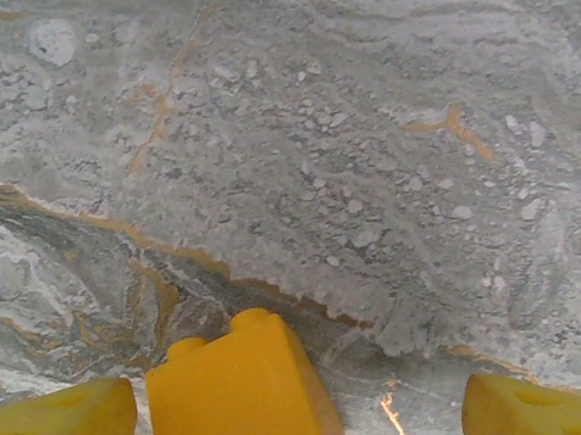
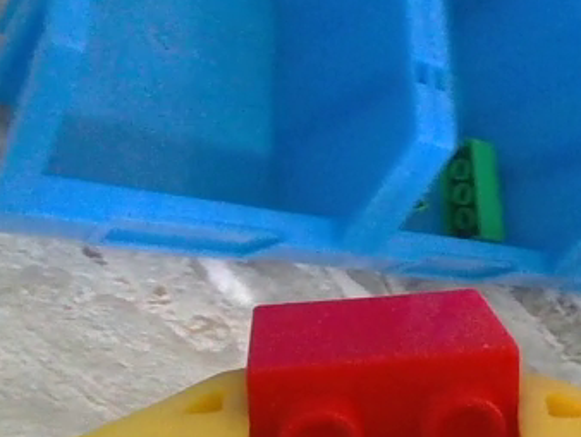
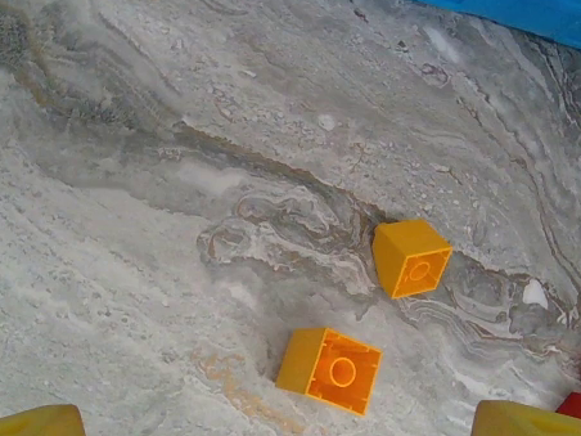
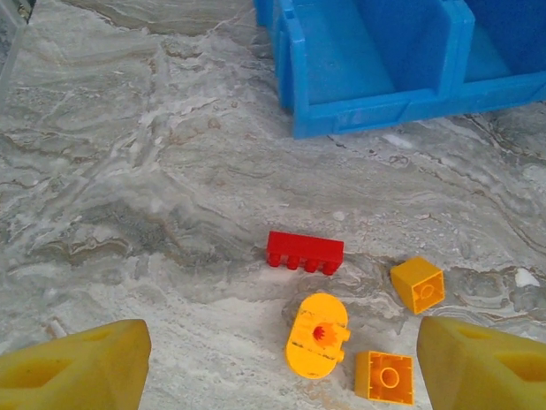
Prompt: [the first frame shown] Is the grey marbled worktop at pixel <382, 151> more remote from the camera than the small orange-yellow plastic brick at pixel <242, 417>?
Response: Yes

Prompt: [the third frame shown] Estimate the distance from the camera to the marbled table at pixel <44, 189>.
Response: About 23.5 cm

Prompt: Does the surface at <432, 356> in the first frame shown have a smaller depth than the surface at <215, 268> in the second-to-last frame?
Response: Yes

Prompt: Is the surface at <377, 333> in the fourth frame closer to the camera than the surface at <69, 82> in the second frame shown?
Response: No

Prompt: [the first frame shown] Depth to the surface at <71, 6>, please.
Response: About 10.6 cm

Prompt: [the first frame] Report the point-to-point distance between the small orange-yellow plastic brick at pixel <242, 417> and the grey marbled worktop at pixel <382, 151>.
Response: About 6.3 cm

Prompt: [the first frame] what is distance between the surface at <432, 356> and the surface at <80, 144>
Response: About 9.5 cm

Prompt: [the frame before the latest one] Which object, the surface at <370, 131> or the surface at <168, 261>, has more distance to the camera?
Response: The surface at <370, 131>

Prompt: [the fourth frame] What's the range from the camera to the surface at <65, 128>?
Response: About 37.2 cm

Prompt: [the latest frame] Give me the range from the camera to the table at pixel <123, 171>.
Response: About 35.2 cm

